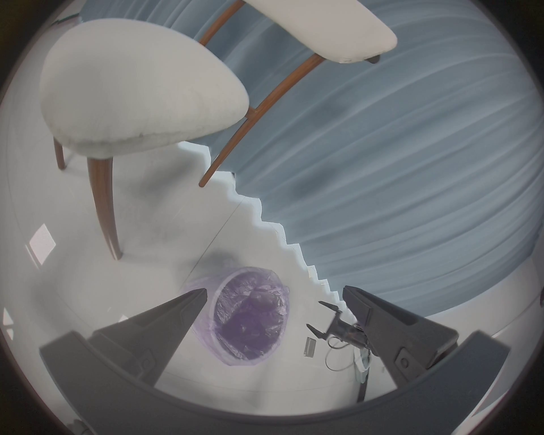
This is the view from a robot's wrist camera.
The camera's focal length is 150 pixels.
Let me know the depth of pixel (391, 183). Roughly 50.3 cm from the viewpoint.
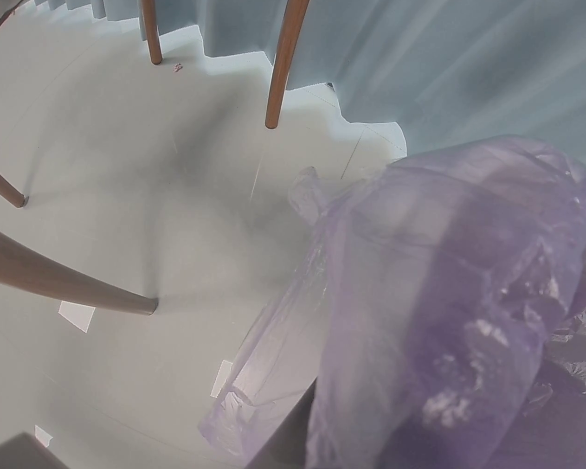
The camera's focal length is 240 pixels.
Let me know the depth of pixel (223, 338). Roughly 40.0 cm from the viewpoint.
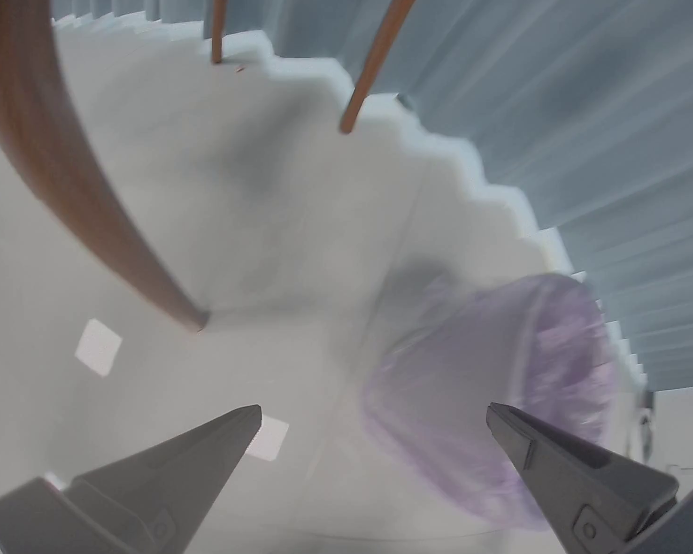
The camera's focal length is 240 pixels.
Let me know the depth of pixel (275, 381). Roughly 30.0 cm from the viewpoint.
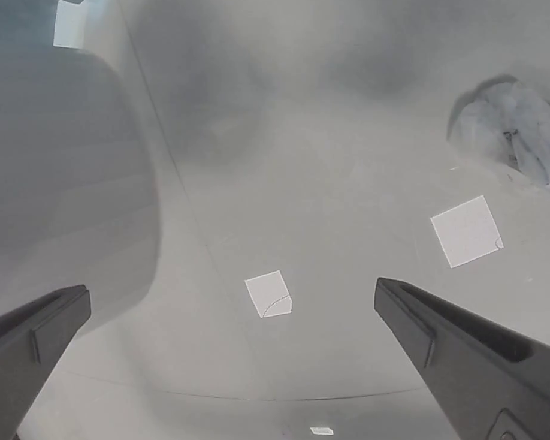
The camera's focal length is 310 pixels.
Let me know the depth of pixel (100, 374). Roughly 69.6 cm from the viewpoint.
